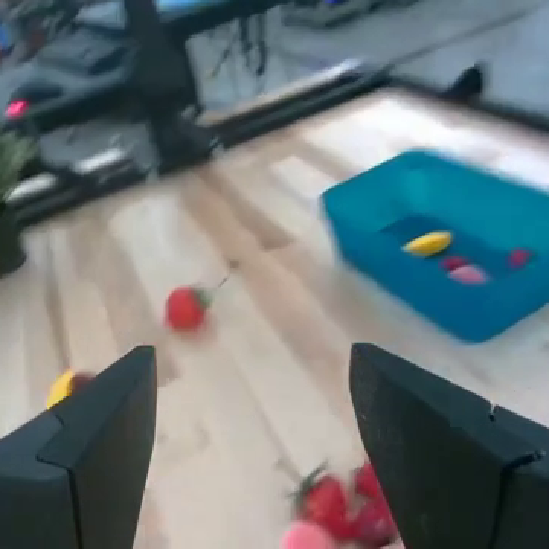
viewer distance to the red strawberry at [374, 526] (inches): 10.5
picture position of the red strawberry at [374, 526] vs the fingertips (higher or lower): lower
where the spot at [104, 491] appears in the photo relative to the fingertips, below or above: below
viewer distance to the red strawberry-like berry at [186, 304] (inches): 17.6
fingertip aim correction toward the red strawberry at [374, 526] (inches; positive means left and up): [-3.2, -6.5]
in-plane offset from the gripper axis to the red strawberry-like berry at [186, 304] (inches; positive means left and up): [+1.2, -4.8]
